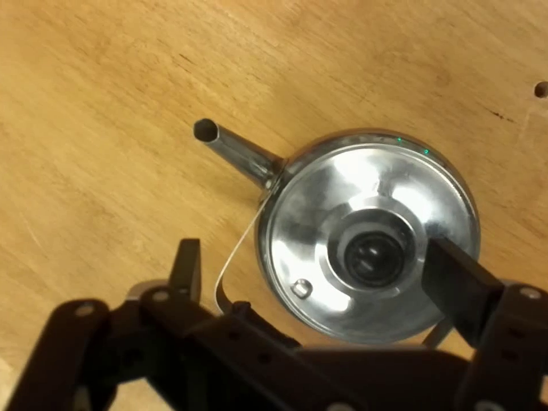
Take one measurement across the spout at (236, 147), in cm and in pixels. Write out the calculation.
Actual size: about 1.5 cm
Edges: (229, 162), (243, 137)
Size in pixels = sqrt((243 - 229)^2 + (162 - 137)^2) = 29 px
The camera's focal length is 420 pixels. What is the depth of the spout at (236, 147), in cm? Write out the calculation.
Distance from the camera = focal length * actual size / size in pixels = 420 * 1.5 / 29 = 21.7 cm
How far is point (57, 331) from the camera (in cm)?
9.7
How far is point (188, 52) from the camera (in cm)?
27.6
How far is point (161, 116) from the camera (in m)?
0.285
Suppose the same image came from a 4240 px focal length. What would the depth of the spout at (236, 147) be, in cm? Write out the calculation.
Distance from the camera = focal length * actual size / size in pixels = 4240 * 1.5 / 29 = 219.3 cm
